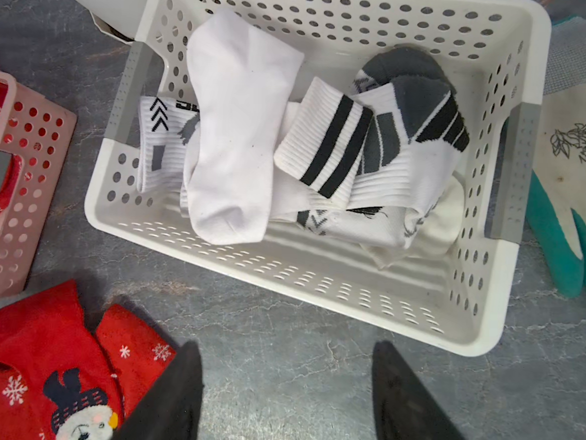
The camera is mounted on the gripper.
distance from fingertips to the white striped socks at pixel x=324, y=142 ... 6.5in
